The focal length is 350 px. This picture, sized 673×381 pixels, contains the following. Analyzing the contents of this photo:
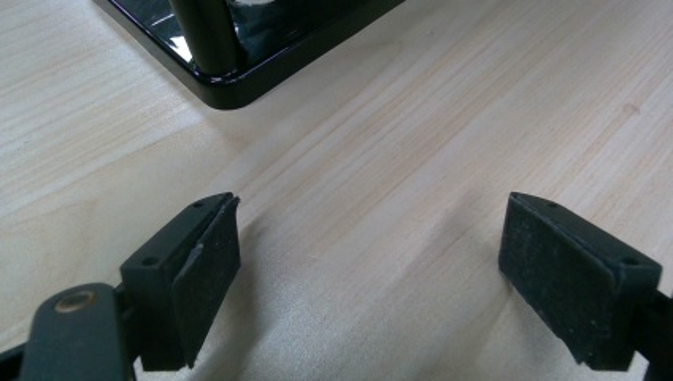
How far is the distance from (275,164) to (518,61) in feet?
0.365

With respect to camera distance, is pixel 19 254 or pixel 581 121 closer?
pixel 19 254

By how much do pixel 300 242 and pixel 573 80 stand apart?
0.129m

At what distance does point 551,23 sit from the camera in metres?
0.157

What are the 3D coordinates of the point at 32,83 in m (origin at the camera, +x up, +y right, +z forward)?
(0.043, -0.121, 0.136)

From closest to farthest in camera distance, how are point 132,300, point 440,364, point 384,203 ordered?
point 132,300 < point 440,364 < point 384,203

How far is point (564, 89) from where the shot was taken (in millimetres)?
137

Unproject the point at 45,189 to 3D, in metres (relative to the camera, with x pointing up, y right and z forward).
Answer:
(0.000, -0.097, 0.114)

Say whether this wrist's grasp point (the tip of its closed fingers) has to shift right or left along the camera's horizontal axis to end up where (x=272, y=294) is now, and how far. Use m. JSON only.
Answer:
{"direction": "left", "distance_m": 0.028}

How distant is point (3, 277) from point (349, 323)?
0.102 meters

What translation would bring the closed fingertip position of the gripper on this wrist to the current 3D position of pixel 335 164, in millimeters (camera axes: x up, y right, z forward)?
(17, -10, 6)

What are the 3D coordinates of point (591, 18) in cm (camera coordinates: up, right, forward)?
(8.0, 11.8, 15.9)

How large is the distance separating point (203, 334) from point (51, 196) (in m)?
0.083

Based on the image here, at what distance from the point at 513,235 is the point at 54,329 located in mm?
93

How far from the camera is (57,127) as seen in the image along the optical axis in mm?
126

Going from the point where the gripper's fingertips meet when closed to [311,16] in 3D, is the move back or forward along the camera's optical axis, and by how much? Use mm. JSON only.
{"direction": "forward", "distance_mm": 25}

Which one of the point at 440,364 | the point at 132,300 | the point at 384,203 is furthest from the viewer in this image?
the point at 384,203

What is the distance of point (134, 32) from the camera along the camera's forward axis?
0.472 ft

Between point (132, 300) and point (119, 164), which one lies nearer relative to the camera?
point (132, 300)

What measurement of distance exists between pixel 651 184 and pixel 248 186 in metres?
0.137

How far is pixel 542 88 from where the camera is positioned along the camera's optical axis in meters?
0.138

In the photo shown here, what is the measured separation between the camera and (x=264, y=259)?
0.340 ft

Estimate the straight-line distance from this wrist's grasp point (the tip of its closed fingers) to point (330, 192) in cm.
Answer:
1.3

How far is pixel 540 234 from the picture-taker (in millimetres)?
75

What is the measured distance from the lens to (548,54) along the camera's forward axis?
14.7cm

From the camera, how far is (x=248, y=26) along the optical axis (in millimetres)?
135
